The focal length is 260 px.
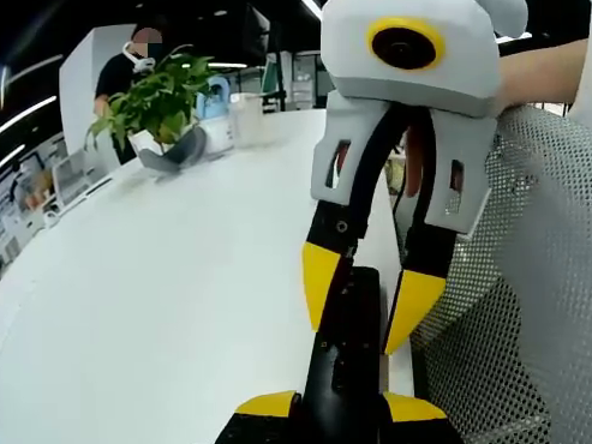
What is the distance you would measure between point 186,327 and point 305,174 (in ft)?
0.95

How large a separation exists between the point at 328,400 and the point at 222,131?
61.2 cm

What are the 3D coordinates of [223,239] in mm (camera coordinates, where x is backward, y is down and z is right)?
(-258, 16, -76)

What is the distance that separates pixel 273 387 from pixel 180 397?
61mm

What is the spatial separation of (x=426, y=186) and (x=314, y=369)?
106 millimetres

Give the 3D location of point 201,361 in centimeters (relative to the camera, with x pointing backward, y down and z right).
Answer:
(-13.8, 8.5, -6.5)

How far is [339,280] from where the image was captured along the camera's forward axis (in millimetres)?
124

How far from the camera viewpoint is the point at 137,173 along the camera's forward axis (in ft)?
2.22

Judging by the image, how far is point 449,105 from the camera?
0.297 ft

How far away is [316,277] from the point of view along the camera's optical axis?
12.2 cm

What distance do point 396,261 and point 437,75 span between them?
153mm

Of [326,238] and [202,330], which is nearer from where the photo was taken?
[326,238]

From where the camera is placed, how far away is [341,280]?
0.13 meters

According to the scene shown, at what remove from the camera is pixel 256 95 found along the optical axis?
552mm

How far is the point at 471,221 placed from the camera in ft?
0.31

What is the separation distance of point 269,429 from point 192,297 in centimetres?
15.0

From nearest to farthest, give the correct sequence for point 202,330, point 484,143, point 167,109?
1. point 484,143
2. point 202,330
3. point 167,109

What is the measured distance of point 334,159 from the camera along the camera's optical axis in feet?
0.40

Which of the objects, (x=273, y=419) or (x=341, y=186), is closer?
(x=273, y=419)

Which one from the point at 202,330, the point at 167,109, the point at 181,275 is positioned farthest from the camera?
the point at 167,109

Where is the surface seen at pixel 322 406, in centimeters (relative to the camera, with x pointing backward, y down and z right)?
(-9.2, 8.2, 0.9)

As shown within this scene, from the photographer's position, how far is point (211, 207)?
1.099 feet

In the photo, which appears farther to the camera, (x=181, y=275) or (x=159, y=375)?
(x=181, y=275)
